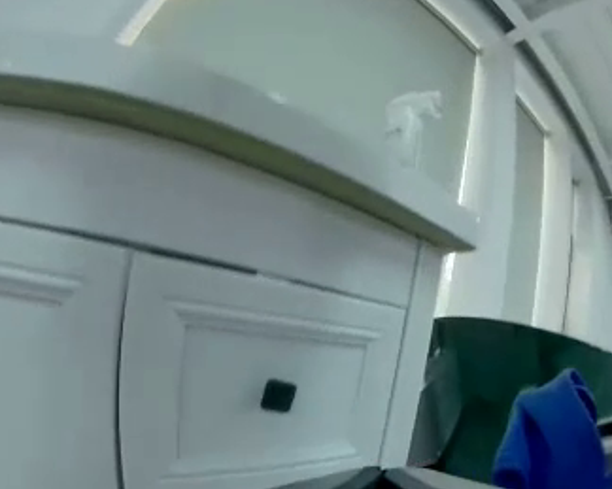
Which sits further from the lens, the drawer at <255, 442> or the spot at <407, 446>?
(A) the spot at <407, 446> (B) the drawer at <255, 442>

(A) the spot at <407, 446>

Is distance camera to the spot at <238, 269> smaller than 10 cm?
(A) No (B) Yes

(A) No

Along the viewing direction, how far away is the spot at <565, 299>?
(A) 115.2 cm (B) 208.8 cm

(B) 208.8 cm

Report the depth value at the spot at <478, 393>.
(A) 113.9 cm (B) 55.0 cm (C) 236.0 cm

(B) 55.0 cm

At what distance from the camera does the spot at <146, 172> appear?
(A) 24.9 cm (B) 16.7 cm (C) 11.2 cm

(A) 24.9 cm

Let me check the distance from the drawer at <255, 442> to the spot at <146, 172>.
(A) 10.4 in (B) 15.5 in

(A) 10.4 in

